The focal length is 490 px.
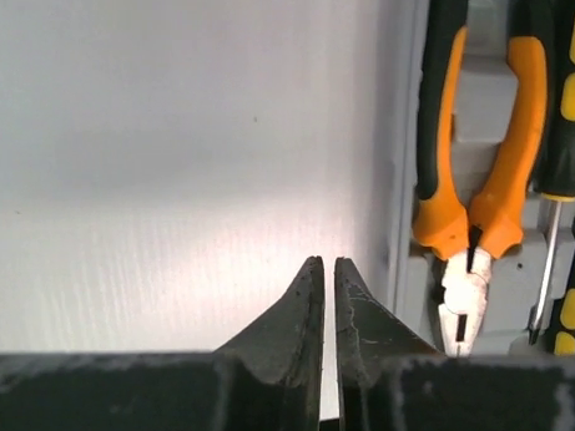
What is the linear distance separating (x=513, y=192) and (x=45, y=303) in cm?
19.3

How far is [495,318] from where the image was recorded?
21.5cm

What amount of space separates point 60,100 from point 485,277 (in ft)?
0.594

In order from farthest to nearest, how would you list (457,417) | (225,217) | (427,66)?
(225,217)
(427,66)
(457,417)

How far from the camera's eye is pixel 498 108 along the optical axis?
184 mm

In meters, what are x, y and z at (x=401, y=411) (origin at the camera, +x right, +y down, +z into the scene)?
(0.008, 0.013, 0.032)

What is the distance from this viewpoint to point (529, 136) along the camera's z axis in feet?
0.605

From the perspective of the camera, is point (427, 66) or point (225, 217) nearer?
point (427, 66)

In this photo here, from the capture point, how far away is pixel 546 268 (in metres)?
0.207

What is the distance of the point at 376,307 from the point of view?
0.335 ft

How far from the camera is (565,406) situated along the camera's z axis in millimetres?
30

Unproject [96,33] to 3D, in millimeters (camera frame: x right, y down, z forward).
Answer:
(-66, -64, 175)

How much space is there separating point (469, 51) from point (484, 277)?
0.094 meters

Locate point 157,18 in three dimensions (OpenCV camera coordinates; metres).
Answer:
(-0.046, -0.070, 0.176)

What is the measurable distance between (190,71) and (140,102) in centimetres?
2.2

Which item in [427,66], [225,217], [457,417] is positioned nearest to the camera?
[457,417]

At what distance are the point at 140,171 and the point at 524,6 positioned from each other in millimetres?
160

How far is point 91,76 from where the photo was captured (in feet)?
0.586

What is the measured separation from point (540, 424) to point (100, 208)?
186 mm

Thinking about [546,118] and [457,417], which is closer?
[457,417]

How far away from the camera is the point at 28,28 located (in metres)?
0.172

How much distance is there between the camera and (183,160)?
0.191 meters

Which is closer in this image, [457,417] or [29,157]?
[457,417]
